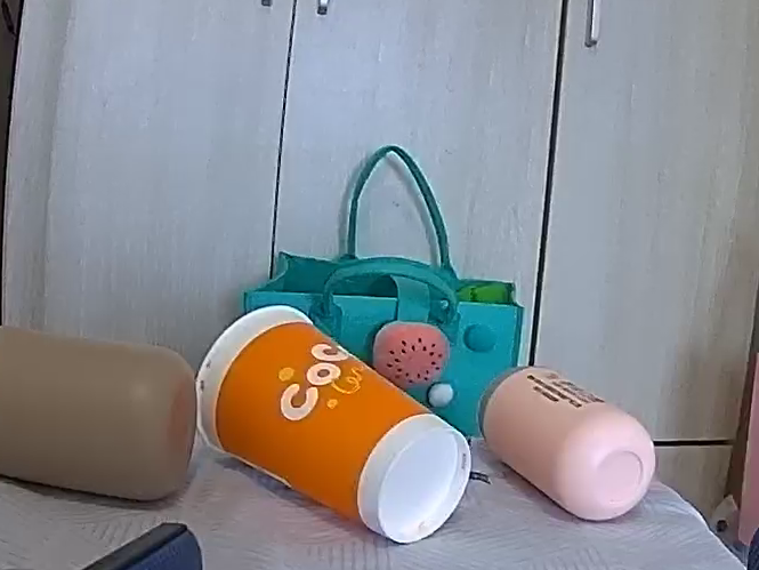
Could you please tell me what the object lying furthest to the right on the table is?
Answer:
It is a pale pink bottle or tumbler lying on its side.
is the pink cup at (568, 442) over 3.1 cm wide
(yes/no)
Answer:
Yes.
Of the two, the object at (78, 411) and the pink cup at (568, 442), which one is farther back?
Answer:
The pink cup.
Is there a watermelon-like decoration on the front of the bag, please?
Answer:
Yes, there is.
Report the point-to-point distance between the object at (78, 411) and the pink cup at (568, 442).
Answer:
Approx. 24.3 cm.
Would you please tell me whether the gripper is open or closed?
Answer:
It appears to be open.
